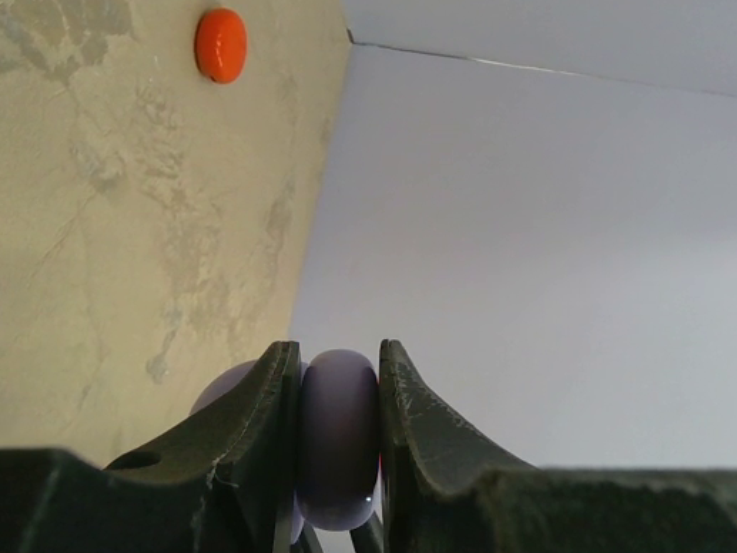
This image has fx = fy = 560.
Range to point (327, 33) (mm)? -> approximately 662 millimeters
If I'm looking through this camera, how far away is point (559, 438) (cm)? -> approximately 73.0 centimeters
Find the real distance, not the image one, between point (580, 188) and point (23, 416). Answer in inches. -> approximately 28.2 inches
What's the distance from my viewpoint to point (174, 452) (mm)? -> approximately 75 millimeters
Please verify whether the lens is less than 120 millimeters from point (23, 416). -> no
